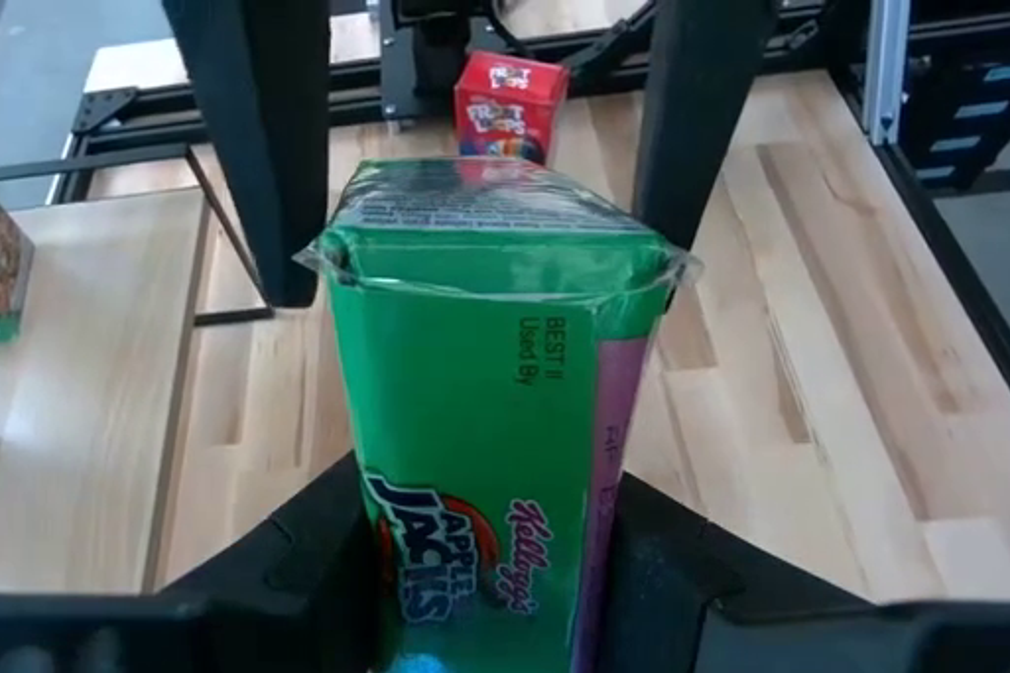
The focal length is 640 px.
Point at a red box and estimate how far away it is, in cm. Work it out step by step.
Location: (512, 89)
Opposite edges: (455, 99), (554, 117)
Size in the image = √((554 − 455)² + (117 − 99)²) = 101 px
True size ≈ 7.5 cm
Depth = focal length × true size / size in the image = 640 × 7.5 / 101 = 47.5 cm
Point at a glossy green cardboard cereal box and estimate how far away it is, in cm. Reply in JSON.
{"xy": [503, 282], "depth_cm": 6.8}
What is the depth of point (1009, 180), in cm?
153.5
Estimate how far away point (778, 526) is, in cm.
40.5
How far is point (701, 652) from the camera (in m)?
0.059
